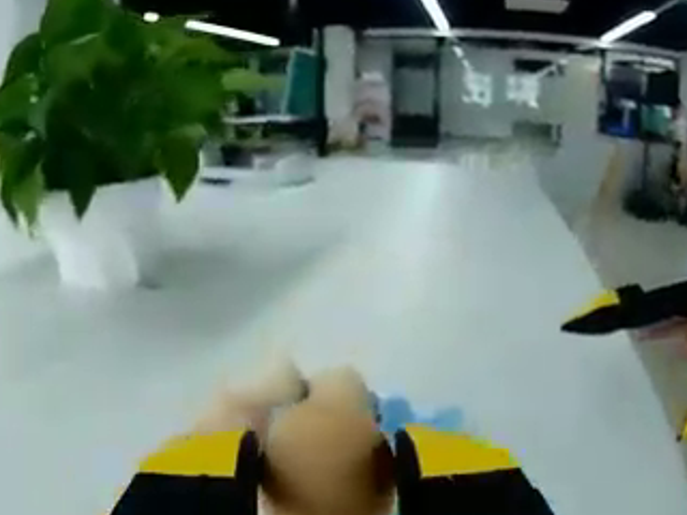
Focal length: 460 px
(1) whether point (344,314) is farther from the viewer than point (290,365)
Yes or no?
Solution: Yes
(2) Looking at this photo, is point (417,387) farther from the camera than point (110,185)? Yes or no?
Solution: No
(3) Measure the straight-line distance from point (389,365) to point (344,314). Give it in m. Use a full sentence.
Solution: The 3D distance between point (389,365) and point (344,314) comes to 0.101 m.
